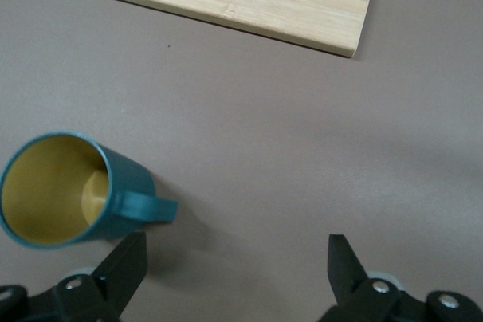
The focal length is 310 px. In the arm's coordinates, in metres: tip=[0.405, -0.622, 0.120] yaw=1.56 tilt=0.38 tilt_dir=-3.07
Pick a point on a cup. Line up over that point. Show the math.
Cup: at (69, 190)
Where the gripper would land: (252, 240)
Gap right in the image ≈ -0.168 m
Gap up in the image ≈ 0.046 m
Image right, in the arm's axes = (cos(yaw), sin(yaw)) = (cos(1.56), sin(1.56)) = (0.011, 1.000)
Image up, in the arm's axes = (-sin(yaw), cos(yaw)) = (-1.000, 0.011)
Move = gap right × image right + gap up × image up = -0.168 × (0.011, 1.000) + 0.046 × (-1.000, 0.011) = (-0.048, -0.167) m
Target = tip + move = (0.405, -0.622) + (-0.048, -0.167) = (0.357, -0.789) m
Distance to move = √((-0.048)² + (-0.167)²) = 0.174 m
Lined up to begin with (within 0.02 m)? 0.174 ≥ 0.02, so no
